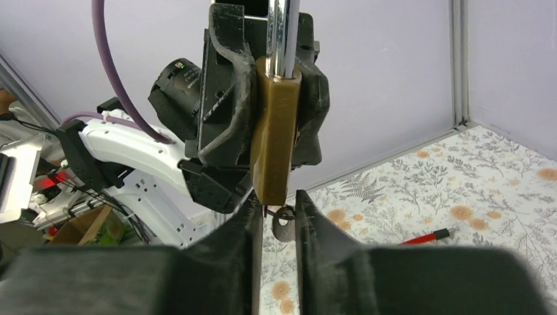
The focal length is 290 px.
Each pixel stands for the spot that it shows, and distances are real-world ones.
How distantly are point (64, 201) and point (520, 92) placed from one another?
1638mm

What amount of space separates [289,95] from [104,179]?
428 millimetres

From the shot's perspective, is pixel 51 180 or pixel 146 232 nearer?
pixel 51 180

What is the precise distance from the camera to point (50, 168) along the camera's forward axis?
715 mm

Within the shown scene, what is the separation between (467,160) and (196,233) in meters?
0.654

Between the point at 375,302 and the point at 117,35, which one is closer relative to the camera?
the point at 375,302

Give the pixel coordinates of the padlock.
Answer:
(274, 131)

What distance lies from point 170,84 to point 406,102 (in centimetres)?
73.5

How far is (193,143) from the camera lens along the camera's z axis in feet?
0.849

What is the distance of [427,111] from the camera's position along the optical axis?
0.840 metres

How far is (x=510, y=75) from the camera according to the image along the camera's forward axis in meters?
0.643

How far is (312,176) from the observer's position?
887 mm

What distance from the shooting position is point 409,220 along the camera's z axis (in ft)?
1.999

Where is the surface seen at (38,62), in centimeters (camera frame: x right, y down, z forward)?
(-52.7, -21.5, 61.0)

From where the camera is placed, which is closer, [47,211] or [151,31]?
[151,31]

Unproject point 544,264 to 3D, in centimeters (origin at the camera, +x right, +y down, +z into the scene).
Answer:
(42.4, 16.7, 45.4)

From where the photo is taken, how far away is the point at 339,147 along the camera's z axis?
2.791 ft

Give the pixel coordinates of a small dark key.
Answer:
(284, 221)

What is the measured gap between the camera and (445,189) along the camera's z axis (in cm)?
64.5
